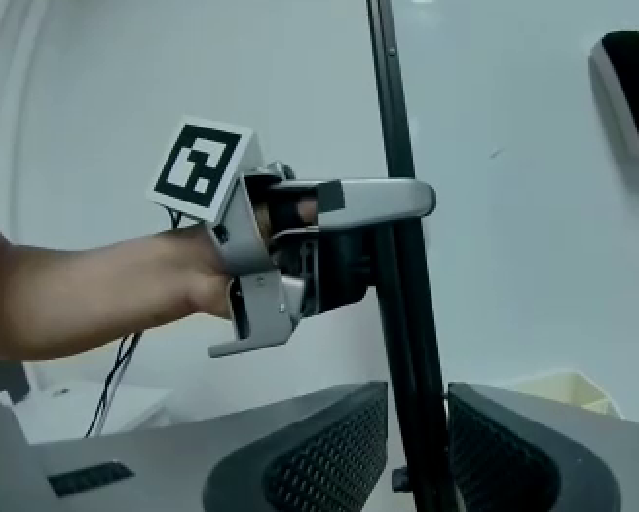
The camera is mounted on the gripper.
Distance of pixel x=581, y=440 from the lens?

4.6 centimeters

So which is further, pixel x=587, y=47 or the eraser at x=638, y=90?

pixel x=587, y=47

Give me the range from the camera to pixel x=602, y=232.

16.3 centimeters

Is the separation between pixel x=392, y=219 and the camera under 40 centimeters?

yes

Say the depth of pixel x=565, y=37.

15.5 centimeters

